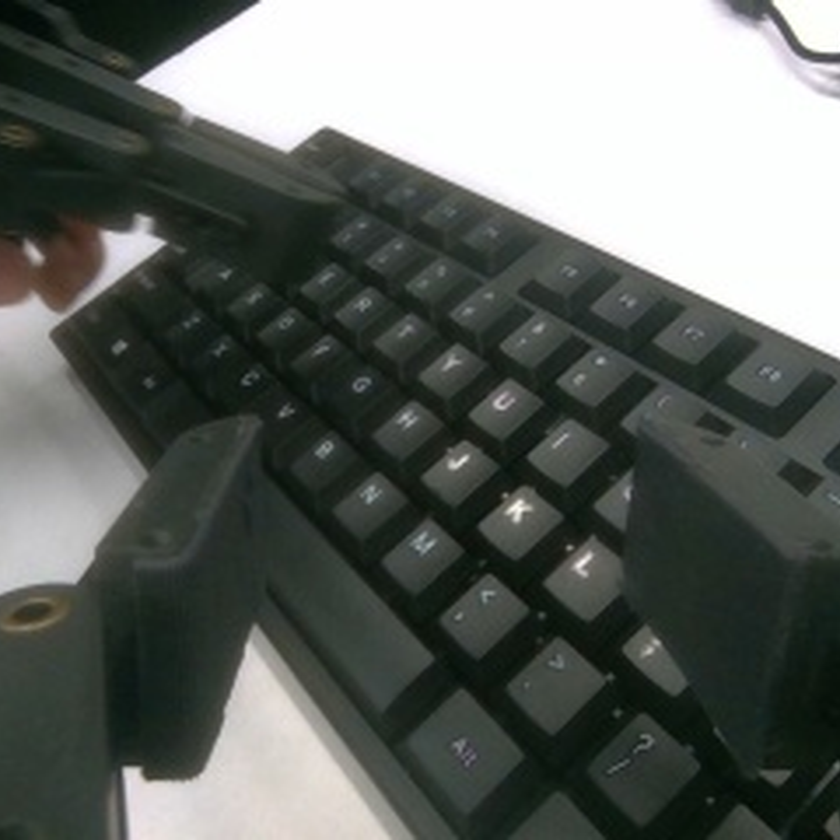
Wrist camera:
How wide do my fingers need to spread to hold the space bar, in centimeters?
1.7 centimetres
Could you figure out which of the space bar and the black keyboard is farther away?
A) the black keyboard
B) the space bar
A) the black keyboard
